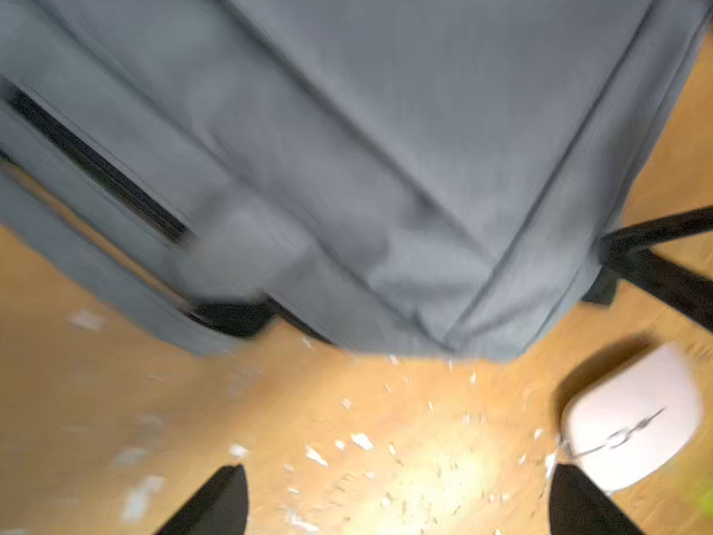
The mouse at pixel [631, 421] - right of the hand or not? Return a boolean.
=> True
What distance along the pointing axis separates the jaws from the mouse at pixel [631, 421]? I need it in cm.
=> 10.5 cm
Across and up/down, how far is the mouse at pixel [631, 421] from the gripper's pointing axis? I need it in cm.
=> Right: 15.1 cm, down: 10.0 cm
